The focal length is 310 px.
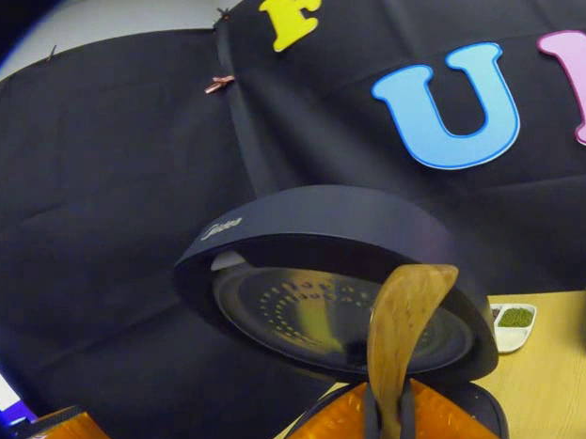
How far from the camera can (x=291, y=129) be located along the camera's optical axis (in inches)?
33.07

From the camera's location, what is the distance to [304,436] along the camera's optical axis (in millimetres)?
80

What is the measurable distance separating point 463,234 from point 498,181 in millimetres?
169

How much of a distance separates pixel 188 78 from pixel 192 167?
397 mm

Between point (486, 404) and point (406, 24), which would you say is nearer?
point (486, 404)

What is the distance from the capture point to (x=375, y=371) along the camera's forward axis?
0.340ft

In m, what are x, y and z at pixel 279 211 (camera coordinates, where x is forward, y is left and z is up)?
(0.146, 0.007, 0.005)

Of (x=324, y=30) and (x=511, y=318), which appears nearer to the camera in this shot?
(x=511, y=318)

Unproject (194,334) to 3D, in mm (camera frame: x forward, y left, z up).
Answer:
(964, 375, -430)

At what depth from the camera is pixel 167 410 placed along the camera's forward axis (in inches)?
31.22

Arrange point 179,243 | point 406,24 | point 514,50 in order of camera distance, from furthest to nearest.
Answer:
point 179,243 > point 406,24 > point 514,50

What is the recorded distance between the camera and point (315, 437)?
7.9 centimetres

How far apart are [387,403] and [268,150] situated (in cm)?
89.2

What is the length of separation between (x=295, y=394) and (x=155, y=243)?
2.767ft

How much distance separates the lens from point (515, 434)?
210mm

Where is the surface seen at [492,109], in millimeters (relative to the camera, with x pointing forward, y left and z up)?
(505, -397, 284)

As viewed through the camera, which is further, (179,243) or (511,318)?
(179,243)

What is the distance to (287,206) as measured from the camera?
0.481 feet

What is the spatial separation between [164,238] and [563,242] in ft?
3.71

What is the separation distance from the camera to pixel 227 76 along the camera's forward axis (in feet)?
3.21

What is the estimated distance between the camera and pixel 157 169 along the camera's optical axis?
93.9 cm

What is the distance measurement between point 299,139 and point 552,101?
646mm

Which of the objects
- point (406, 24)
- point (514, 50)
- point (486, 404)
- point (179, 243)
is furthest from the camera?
point (179, 243)
